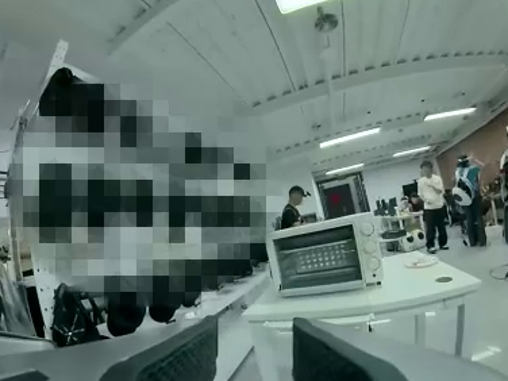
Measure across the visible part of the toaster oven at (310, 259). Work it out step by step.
Real span ≈ 41.4 cm
Edges: (271, 266), (379, 247)
Apparent span = √((379 - 271)² + (266 - 247)²) = 110 px
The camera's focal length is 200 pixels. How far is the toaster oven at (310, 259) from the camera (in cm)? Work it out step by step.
Depth = focal length · real span / apparent span = 200 · 41.4 / 110 = 75.3 cm
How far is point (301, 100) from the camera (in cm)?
255.7
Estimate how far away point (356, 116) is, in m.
3.445
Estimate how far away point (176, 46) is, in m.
1.537
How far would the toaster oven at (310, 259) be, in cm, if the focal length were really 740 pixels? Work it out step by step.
Depth = focal length · real span / apparent span = 740 · 41.4 / 110 = 278.5 cm
